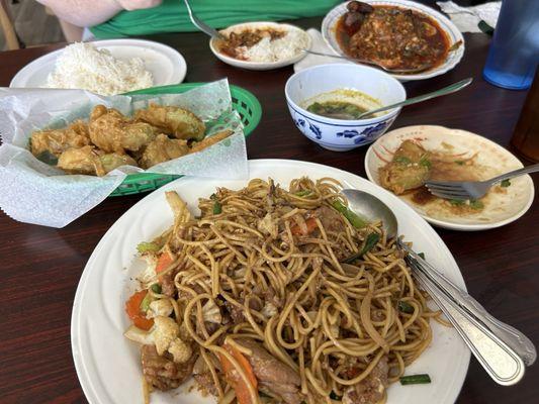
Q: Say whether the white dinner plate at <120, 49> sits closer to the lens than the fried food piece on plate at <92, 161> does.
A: Nope
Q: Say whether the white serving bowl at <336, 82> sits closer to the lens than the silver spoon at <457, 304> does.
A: Nope
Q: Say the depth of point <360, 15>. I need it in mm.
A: 822 millimetres, roughly.
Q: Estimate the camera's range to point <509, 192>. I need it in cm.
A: The camera is 58.2 centimetres from point <509, 192>.
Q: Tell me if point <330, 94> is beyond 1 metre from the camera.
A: Nope
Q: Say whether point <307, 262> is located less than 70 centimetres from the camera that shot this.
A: Yep
